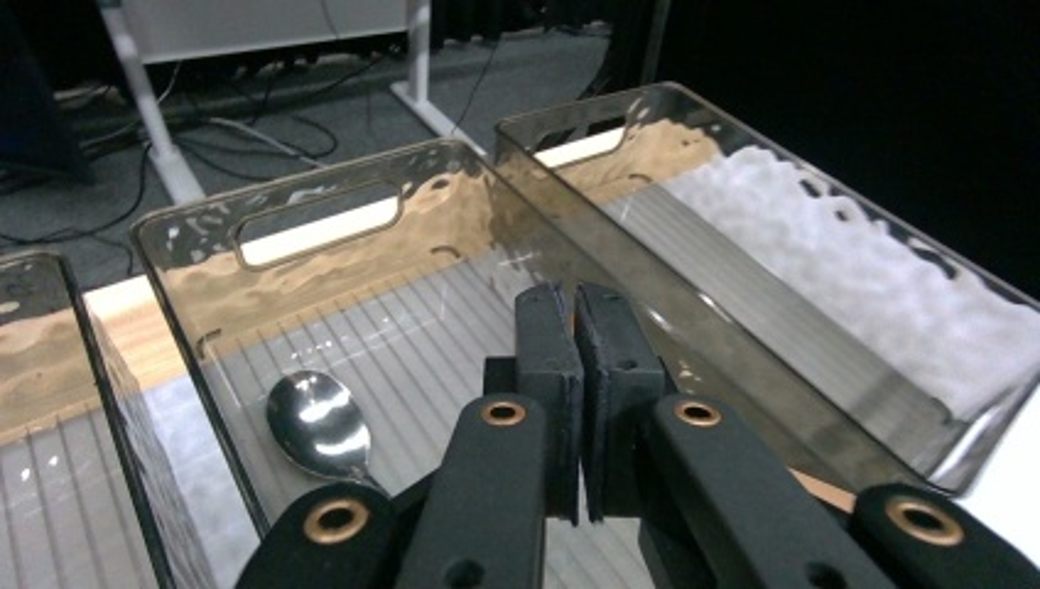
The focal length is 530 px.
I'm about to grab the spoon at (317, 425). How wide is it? 4.0 centimetres
